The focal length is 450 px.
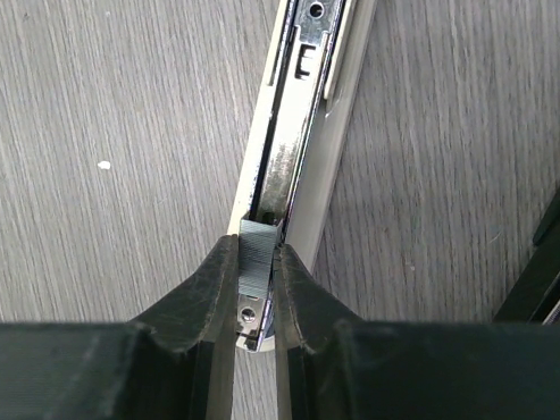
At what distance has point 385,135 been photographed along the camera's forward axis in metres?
0.163

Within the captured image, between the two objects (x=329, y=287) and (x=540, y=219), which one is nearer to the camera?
(x=540, y=219)

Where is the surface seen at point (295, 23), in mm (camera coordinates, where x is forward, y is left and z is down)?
(136, -5, -58)

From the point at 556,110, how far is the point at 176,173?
14.0 centimetres

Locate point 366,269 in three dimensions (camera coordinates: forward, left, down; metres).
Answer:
(0.176, -0.033, 0.023)

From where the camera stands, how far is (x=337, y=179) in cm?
17.0

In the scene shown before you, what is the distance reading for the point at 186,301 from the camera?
0.300 feet

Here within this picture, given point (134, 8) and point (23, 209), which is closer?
point (134, 8)

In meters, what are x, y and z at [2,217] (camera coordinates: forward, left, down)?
(0.204, 0.131, 0.003)

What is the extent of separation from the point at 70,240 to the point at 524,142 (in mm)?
189

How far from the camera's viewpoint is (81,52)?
0.178 m

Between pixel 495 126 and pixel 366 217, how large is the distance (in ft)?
0.180

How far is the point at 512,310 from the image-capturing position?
0.152 m

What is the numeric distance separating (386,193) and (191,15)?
10.0cm

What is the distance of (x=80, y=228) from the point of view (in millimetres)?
197

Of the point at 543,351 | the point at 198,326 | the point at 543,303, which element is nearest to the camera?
the point at 543,351

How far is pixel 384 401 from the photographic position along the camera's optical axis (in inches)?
1.25

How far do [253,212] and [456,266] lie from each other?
79 millimetres

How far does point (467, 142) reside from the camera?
0.518ft

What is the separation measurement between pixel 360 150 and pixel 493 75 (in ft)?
0.167

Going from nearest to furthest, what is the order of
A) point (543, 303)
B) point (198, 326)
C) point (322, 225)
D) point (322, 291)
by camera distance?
point (198, 326), point (322, 291), point (543, 303), point (322, 225)

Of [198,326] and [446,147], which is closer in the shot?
[198,326]

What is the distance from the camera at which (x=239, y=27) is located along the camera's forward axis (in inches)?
6.46
